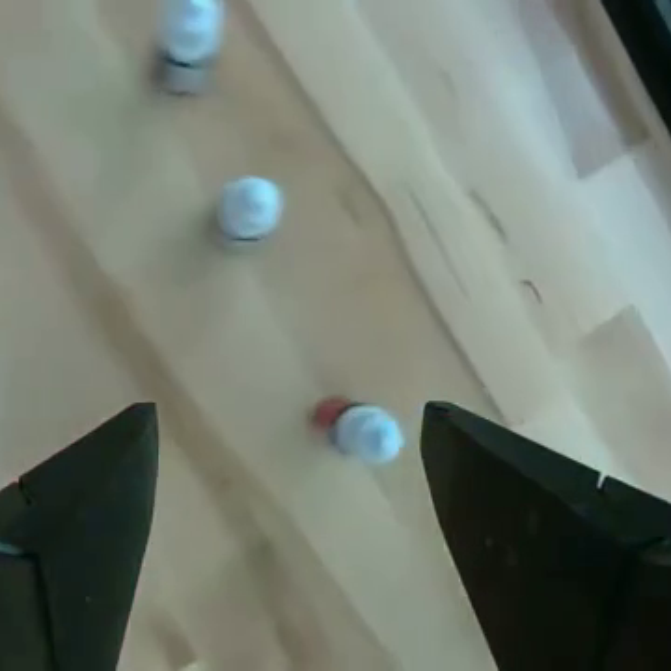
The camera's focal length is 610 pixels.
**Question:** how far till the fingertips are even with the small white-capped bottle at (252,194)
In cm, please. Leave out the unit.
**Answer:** 9.3

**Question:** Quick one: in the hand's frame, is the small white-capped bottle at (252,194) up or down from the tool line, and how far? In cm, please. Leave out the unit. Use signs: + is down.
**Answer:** -3.1

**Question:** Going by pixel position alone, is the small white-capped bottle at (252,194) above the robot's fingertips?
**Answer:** yes

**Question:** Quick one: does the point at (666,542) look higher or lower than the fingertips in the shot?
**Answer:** lower

